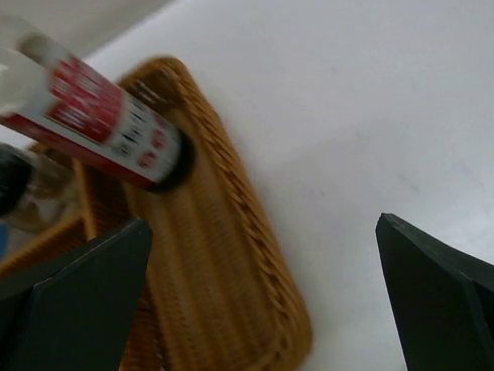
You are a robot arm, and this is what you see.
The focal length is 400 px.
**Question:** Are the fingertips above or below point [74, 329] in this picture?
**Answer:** above

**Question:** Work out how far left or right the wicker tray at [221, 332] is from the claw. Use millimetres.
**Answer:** 35 to the left

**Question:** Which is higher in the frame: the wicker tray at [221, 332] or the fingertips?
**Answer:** the fingertips

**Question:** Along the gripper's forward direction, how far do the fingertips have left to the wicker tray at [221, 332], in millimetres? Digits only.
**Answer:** 17

